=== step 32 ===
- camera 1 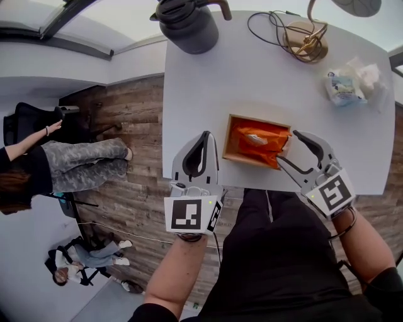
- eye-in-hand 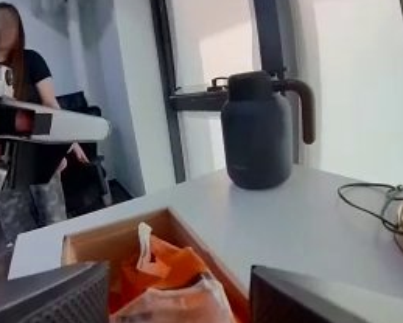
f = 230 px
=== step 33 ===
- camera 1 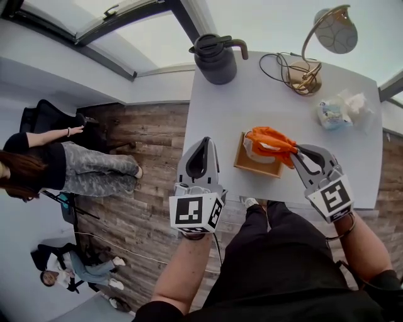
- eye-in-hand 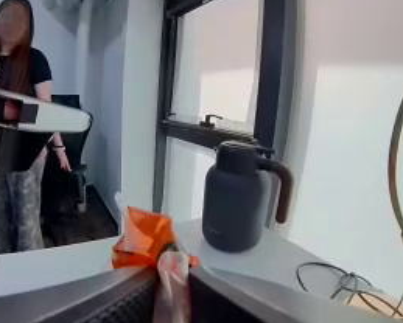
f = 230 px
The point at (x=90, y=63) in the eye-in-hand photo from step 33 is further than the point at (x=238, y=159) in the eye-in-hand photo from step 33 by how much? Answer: about 1.39 m
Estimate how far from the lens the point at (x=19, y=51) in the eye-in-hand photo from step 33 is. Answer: about 0.89 m
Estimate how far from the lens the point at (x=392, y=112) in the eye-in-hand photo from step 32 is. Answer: about 0.61 m
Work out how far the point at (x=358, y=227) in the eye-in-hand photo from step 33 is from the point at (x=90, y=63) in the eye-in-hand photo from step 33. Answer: about 2.15 m
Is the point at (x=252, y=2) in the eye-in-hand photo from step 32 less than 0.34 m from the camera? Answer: nope
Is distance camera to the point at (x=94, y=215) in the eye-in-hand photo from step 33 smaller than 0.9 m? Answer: nope
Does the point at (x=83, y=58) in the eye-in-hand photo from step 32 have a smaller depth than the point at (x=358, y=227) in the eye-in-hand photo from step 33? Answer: nope
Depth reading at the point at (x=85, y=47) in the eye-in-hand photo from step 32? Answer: about 1.76 m
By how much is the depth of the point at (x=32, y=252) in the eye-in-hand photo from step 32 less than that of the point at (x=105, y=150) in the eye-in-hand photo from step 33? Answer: 1.56 m
